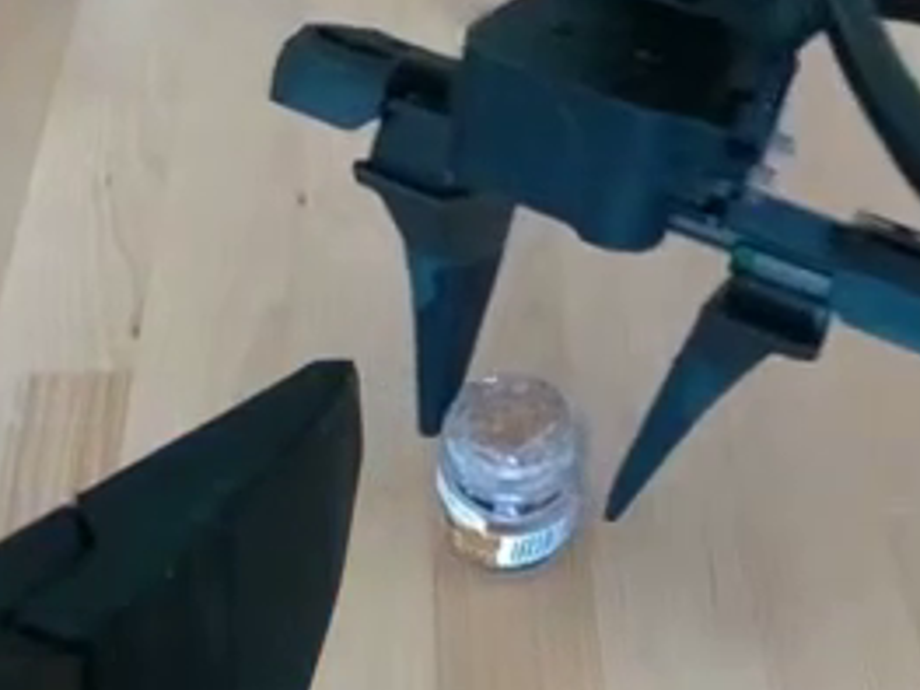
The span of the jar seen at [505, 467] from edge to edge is 3.7 centimetres.
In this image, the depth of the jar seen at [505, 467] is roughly 29.5 centimetres.
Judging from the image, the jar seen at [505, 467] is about 5.6 centimetres long.
